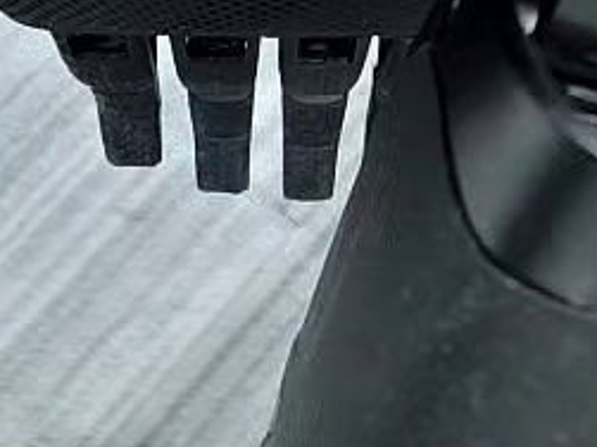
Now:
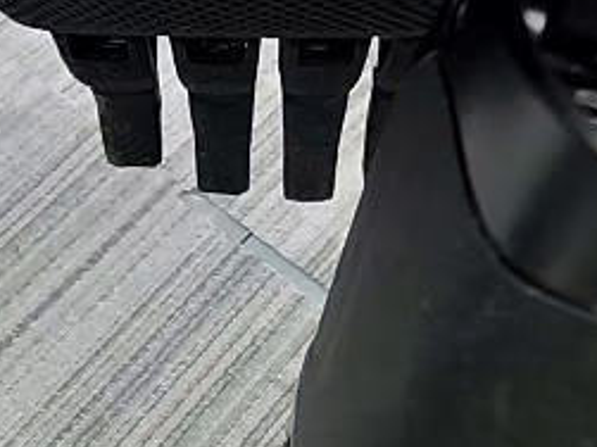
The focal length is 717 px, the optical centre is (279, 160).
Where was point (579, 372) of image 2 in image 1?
on the gripper
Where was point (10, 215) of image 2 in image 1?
out of view
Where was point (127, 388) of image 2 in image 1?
out of view
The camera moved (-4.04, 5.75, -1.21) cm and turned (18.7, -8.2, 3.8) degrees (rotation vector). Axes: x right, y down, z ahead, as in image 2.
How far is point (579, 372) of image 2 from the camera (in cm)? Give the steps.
In image 1: it moves with the camera, so can't triangulate
Depth by eye ~ 5.4 cm
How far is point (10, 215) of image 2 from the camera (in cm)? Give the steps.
In image 1: out of view, so can't triangulate
Depth by eye ~ 64.8 cm
